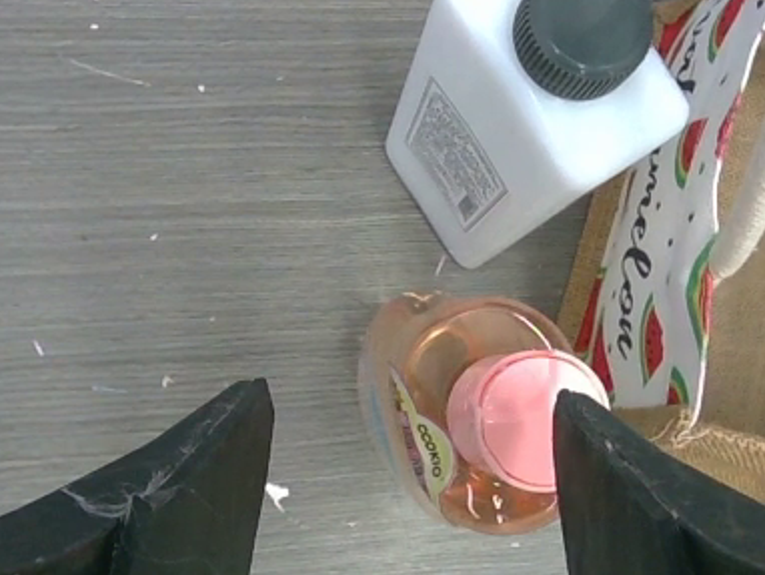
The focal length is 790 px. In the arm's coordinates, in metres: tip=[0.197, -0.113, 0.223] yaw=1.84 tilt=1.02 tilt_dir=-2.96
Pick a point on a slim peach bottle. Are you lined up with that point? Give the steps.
Slim peach bottle: pixel (435, 381)
Going straight down, the gripper lands at: (345, 411)
Gap right in the image ≈ 0.013 m
Gap up in the image ≈ 0.006 m
Image right, in the arm's axes = (cos(yaw), sin(yaw)) = (cos(1.84), sin(1.84)) = (-0.266, 0.964)
Image up, in the arm's axes = (-sin(yaw), cos(yaw)) = (-0.964, -0.266)
Move = gap right · image right + gap up · image up = 0.013 · (-0.266, 0.964) + 0.006 · (-0.964, -0.266) = (-0.009, 0.011) m
Goal = tip + move = (0.197, -0.113) + (-0.009, 0.011) = (0.188, -0.102) m
Distance to move = √((-0.009)² + 0.011²) = 0.014 m
Lined up (within 0.02 m)? 0.014 < 0.02, so yes
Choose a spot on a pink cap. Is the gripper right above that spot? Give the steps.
Pink cap: pixel (503, 399)
Going straight down, the gripper lands at: (345, 411)
Gap right in the image ≈ 0.022 m
Gap up in the image ≈ 0.001 m
Image right, in the arm's axes = (cos(yaw), sin(yaw)) = (cos(1.84), sin(1.84)) = (-0.266, 0.964)
Image up, in the arm's axes = (-sin(yaw), cos(yaw)) = (-0.964, -0.266)
Move = gap right · image right + gap up · image up = 0.022 · (-0.266, 0.964) + 0.001 · (-0.964, -0.266) = (-0.007, 0.021) m
Goal = tip + move = (0.197, -0.113) + (-0.007, 0.021) = (0.190, -0.092) m
Distance to move = √((-0.007)² + 0.021²) = 0.022 m
Lined up (within 0.02 m)? 0.022 ≥ 0.02, so no
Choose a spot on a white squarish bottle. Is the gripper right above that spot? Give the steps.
White squarish bottle: pixel (537, 91)
Going straight down, the gripper lands at: (345, 411)
Gap right in the image ≈ 0.041 m
Gap up in the image ≈ 0.085 m
Image right, in the arm's axes = (cos(yaw), sin(yaw)) = (cos(1.84), sin(1.84)) = (-0.266, 0.964)
Image up, in the arm's axes = (-sin(yaw), cos(yaw)) = (-0.964, -0.266)
Move = gap right · image right + gap up · image up = 0.041 · (-0.266, 0.964) + 0.085 · (-0.964, -0.266) = (-0.093, 0.017) m
Goal = tip + move = (0.197, -0.113) + (-0.093, 0.017) = (0.104, -0.096) m
Distance to move = √((-0.093)² + 0.017²) = 0.095 m
Lined up (within 0.02 m)? 0.095 ≥ 0.02, so no
